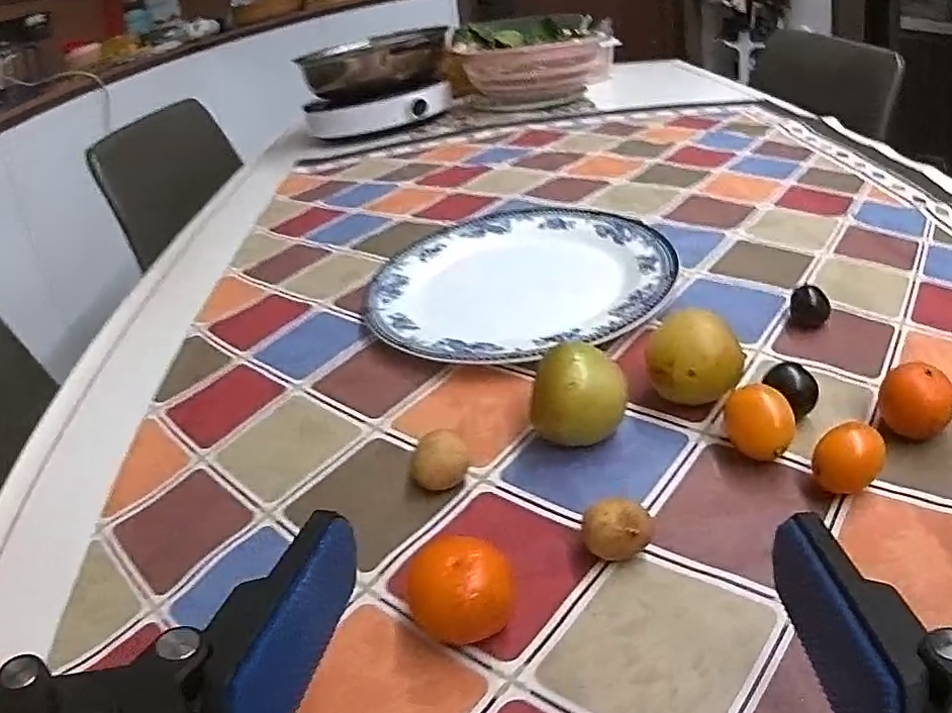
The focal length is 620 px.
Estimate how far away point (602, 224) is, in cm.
48.5
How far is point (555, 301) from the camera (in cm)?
41.1
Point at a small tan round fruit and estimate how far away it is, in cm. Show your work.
Pixel: (619, 526)
Edge pixels: (582, 529), (653, 529)
Apparent size = 653 - 582 = 71 px
True size ~ 2.7 cm
Distance from the camera = focal length * true size / apparent size = 620 * 2.7 / 71 = 23.6 cm
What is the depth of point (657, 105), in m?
0.895
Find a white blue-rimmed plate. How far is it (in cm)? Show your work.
Pixel: (489, 290)
Edge pixels: (365, 314), (676, 256)
Apparent size = sqrt((676 - 365)**2 + (314 - 256)**2) = 316 px
True size ~ 21.5 cm
Distance from the camera = focal length * true size / apparent size = 620 * 21.5 / 316 = 42.2 cm
